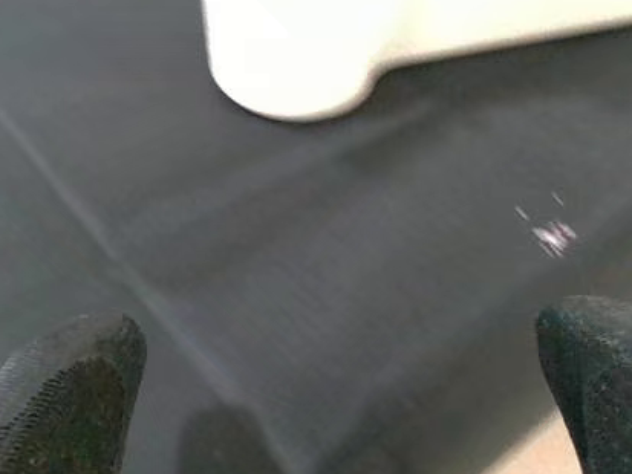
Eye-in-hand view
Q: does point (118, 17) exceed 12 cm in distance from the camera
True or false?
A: true
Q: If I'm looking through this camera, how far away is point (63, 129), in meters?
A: Roughly 0.200 m from the viewpoint.
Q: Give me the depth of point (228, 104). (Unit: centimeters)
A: Depth: 21.5 cm.
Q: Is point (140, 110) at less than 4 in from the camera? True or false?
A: false
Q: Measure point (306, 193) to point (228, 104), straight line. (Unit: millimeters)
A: Looks like 47 mm.
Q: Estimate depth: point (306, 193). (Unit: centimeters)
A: Approximately 19.4 cm.
